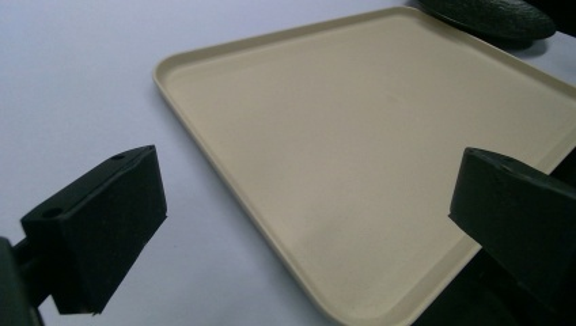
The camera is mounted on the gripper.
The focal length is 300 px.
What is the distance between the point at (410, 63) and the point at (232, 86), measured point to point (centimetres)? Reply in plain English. The distance from the point at (410, 63) to the point at (232, 86) is 20.3 cm.
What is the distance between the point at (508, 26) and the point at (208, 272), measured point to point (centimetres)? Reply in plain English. The distance from the point at (508, 26) to the point at (208, 272) is 50.9 cm.
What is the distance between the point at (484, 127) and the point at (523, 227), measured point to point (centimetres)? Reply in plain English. The distance from the point at (484, 127) to the point at (523, 227) is 24.4 cm.
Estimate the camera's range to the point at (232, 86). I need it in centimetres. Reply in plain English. In this image, the depth of the point at (232, 86) is roughly 26.2 cm.
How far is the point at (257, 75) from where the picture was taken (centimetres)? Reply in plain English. In this image, the depth of the point at (257, 75) is roughly 27.7 cm.
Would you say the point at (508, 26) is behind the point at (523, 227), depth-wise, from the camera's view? Yep
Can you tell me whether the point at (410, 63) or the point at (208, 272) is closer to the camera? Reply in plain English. Of the point at (208, 272) and the point at (410, 63), the one nearer the lens is the point at (208, 272).
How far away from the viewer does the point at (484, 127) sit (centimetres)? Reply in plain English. Looking through the camera, the point at (484, 127) is about 27.1 cm away.
